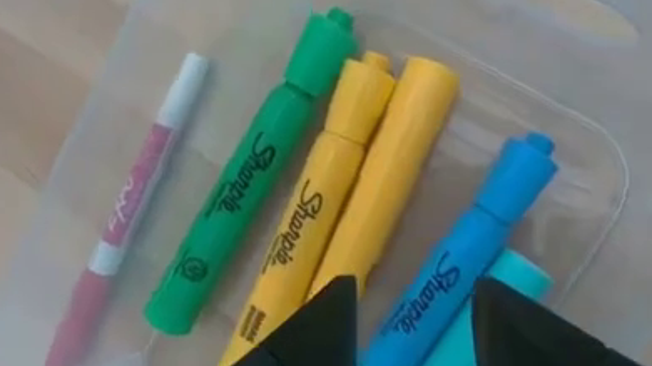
- How far must the jaws travel forward to reach the level of the green marker?
- Close to 8.1 centimeters.
- If I wanted my jaws lined up with the green marker, how far would I slide sideways?
- 5.2 centimeters to the left, more or less.
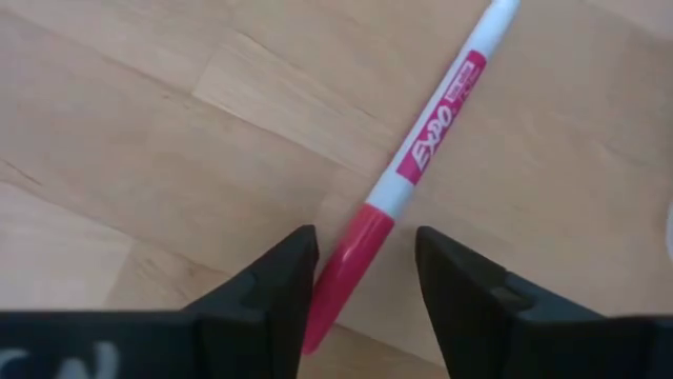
- How far must the jaws travel forward to reach the level of the red marker located at 414,167?
- Close to 0.7 centimeters.
- If I wanted my jaws lined up with the red marker located at 414,167, how far would I slide sideways?
- 1.5 centimeters to the right, more or less.
